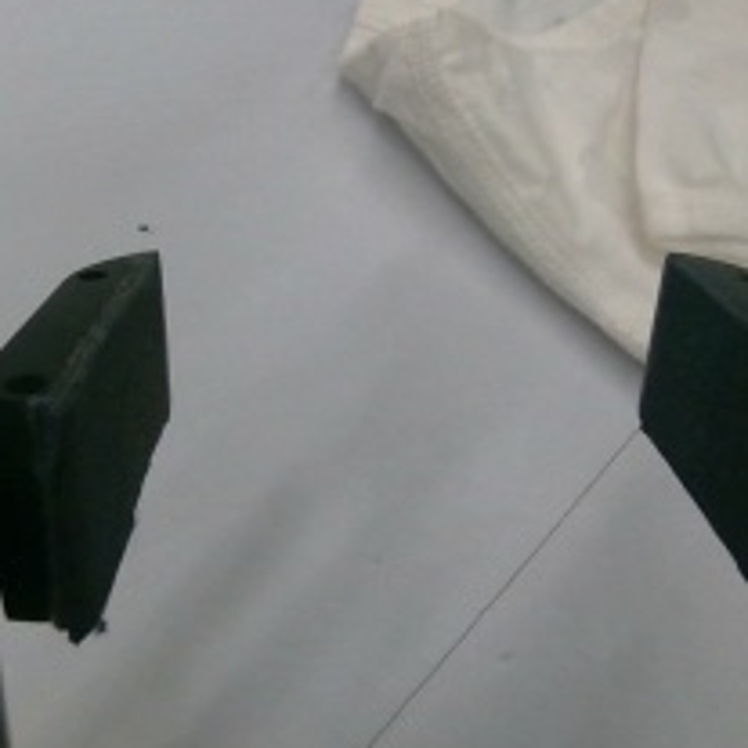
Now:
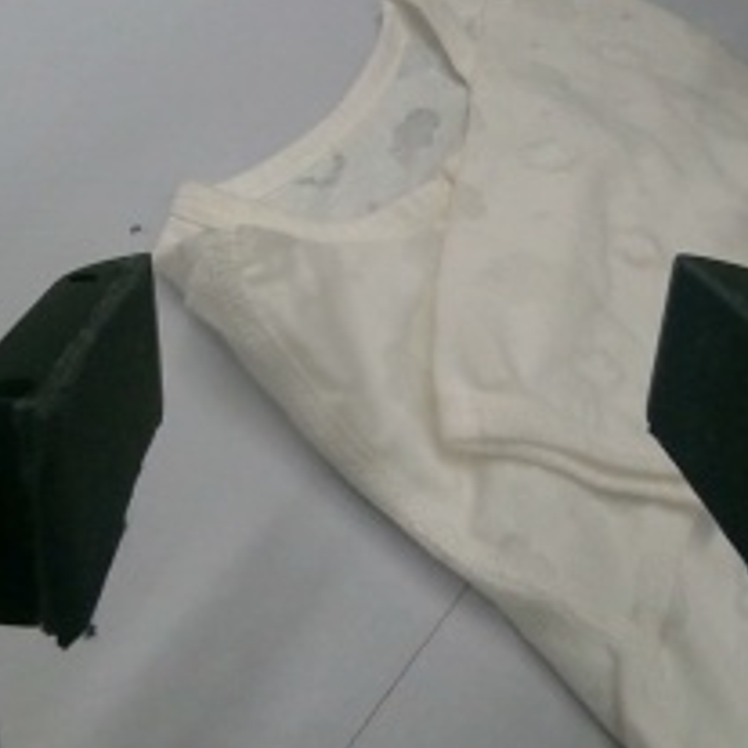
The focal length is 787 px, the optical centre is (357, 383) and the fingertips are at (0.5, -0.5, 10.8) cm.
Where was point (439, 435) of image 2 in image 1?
[643, 235]
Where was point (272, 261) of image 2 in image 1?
[470, 53]
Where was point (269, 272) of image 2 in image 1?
[467, 63]
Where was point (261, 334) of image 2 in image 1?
[459, 125]
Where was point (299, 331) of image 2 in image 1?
[498, 122]
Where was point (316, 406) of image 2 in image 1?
[513, 200]
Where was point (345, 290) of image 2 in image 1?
[538, 95]
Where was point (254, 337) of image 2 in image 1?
[451, 130]
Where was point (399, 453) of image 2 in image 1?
[603, 250]
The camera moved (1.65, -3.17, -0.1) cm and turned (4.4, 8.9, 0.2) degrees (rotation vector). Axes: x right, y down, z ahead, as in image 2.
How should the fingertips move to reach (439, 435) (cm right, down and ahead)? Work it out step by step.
In image 1: (643, 235)
Lens distortion: small
Corrected for the turn = (643, 235) rotated by (-4.4, -8.9, -0.2) degrees = (508, 301)
Parallax in y = 301 - 435 = -134 px
Pixels from centre = 301 - 383 = -82 px
Depth = (focal length · move down - pixels from centre · move ahead) / parallax = (787 · (-3.17) - (-82) · (-0.1)) / (-134) = (-2494.79 - 8.2) / (-134) = -2502.99 / (-134) = 18.7 cm
Right of the camera = (x - centre x) · depth / focal length = (439 - 357) · 18.7 / 787 = 1.9 cm
Down from the camera = (y - centre y) · depth / focal length = (435 - 383) · 18.7 / 787 = 1.2 cm
From the fingertips = (right, down, depth) - fingertips = (1.9, 1.2, 18.7) - (0.5, -0.5, 10.8) = (1.4, 1.7, 7.9) cm
Between the fingers? no
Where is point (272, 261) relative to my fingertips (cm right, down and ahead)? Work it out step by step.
In image 1: (470, 53)
Lens distortion: small
Corrected for the turn = (470, 53) rotated by (-4.4, -8.9, -0.2) degrees = (344, 125)
Parallax in y = 125 - 261 = -136 px
Pixels from centre = 125 - 383 = -258 px
Depth = (focal length · move down - pixels from centre · move ahead) / parallax = (787 · (-3.17) - (-258) · (-0.1)) / (-136) = (-2494.79 - 25.8) / (-136) = -2520.59 / (-136) = 18.5 cm
Right of the camera = (x - centre x) · depth / focal length = (272 - 357) · 18.5 / 787 = -2.0 cm
Down from the camera = (y - centre y) · depth / focal length = (261 - 383) · 18.5 / 787 = -2.9 cm
From the fingertips = (right, down, depth) - fingertips = (-2.0, -2.9, 18.5) - (0.5, -0.5, 10.8) = (-2.5, -2.4, 7.7) cm
Between the fingers? no
